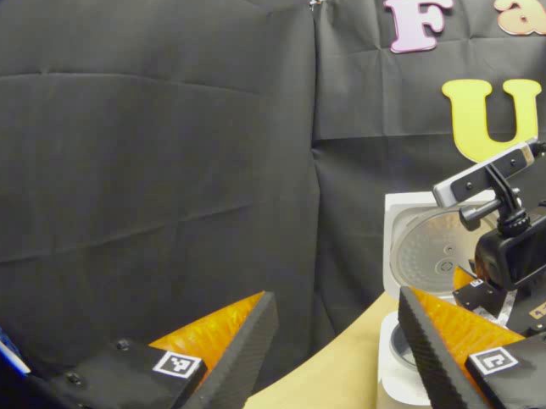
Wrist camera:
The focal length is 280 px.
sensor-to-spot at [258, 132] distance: 87 cm
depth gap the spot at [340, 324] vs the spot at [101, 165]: 60 cm
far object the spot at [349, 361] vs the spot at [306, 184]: the spot at [306, 184]
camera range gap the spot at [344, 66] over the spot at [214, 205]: 20 cm
